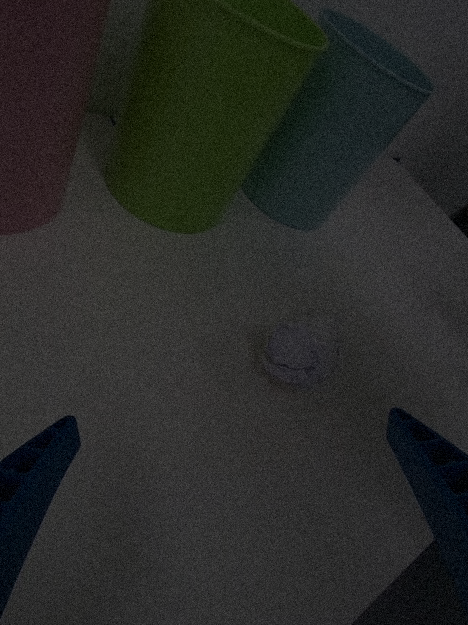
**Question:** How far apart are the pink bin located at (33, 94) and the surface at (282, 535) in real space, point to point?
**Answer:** 36.8 centimetres.

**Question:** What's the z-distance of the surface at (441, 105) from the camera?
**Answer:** 89.3 centimetres.

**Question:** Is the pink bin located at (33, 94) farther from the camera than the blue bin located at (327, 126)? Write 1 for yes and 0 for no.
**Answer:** 0

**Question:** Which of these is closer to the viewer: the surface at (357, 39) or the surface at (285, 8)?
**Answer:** The surface at (285, 8).

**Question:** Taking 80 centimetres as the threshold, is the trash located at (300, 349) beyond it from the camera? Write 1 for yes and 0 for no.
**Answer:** 0

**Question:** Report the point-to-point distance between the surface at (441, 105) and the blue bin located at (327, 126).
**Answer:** 59.3 centimetres.

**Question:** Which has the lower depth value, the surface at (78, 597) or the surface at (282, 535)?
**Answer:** The surface at (78, 597).

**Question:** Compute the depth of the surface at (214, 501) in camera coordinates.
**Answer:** 31.0 centimetres.

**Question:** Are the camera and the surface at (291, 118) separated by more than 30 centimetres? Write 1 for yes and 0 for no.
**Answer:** 1

